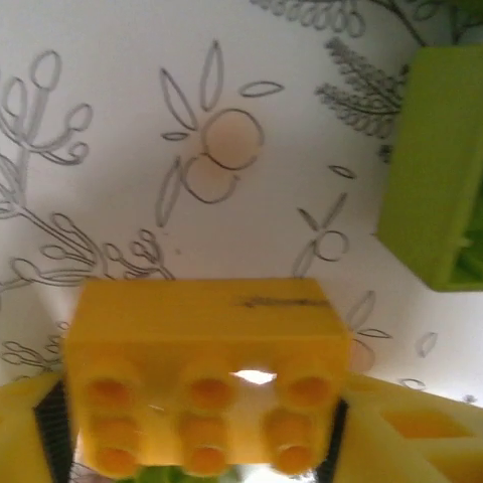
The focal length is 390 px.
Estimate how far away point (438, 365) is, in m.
0.09
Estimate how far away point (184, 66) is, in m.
0.06
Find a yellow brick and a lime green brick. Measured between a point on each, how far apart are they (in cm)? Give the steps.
Yellow brick: at (205, 363), depth ≈ 6.6 cm
Lime green brick: at (447, 171), depth ≈ 5.2 cm
Gap in the image plane ≈ 4.4 cm
Depth gap = 6.6 - 5.2 = 1.4 cm
Distance = sqrt(gap in the image plane^2 + depth gap^2) = sqrt(4.4^2 + 1.4^2) = 4.6 cm
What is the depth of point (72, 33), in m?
0.06
